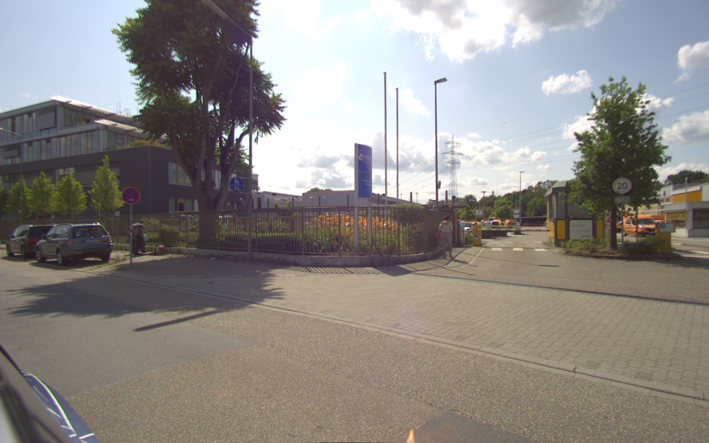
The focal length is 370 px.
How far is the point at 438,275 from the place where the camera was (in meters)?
10.5

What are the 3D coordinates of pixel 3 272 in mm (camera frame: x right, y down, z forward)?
(-12323, 1813, 13157)

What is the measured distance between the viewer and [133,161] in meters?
38.7

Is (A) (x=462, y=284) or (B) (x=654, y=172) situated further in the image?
(B) (x=654, y=172)

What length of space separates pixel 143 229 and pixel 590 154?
19498 millimetres

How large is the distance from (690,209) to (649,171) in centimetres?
2832

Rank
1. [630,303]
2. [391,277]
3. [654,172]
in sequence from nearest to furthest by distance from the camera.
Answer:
[630,303], [391,277], [654,172]

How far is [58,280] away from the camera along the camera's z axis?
437 inches

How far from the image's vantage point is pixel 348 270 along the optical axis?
11629mm

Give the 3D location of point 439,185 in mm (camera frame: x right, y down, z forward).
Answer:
(4586, -1695, 18712)

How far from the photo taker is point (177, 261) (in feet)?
48.9

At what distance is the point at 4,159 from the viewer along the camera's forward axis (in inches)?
1934

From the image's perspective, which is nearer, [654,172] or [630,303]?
[630,303]

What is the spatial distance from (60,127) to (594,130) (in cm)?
5462

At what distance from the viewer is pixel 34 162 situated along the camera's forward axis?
45865 millimetres

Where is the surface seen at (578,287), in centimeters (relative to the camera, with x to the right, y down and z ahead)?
(516, 146, 829)

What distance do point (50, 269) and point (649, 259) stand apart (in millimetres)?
22757

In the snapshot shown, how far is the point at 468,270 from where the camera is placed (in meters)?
11.5

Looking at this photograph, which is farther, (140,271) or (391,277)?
(140,271)

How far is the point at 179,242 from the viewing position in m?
17.5

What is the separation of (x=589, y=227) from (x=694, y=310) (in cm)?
1413

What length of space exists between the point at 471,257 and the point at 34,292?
557 inches

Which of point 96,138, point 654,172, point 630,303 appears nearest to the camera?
point 630,303
